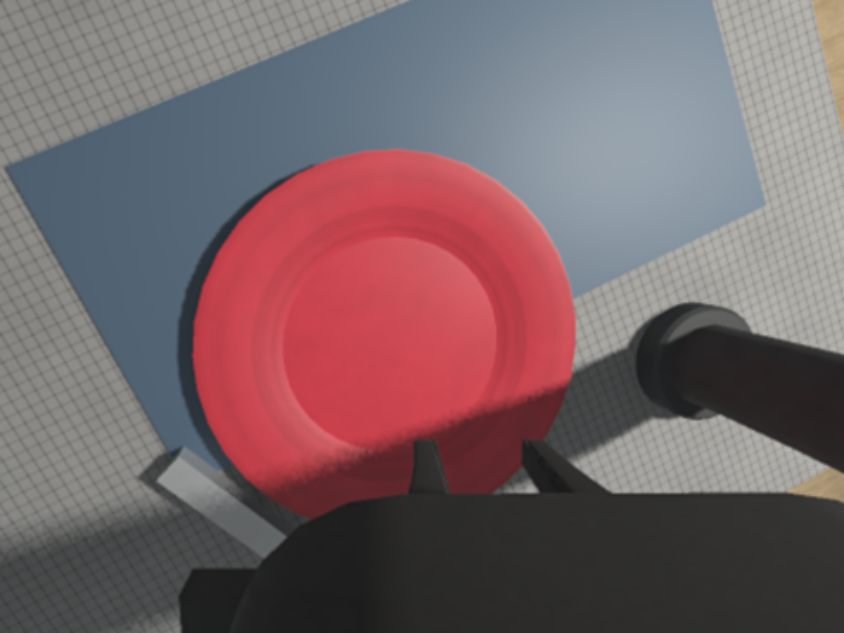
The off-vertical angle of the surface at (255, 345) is 76 deg.
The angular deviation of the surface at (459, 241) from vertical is 73 deg.
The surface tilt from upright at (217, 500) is 89 deg.
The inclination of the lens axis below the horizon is 72 deg.
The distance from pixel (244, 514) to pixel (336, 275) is 7 inches.
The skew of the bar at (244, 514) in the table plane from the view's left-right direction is 44 deg.
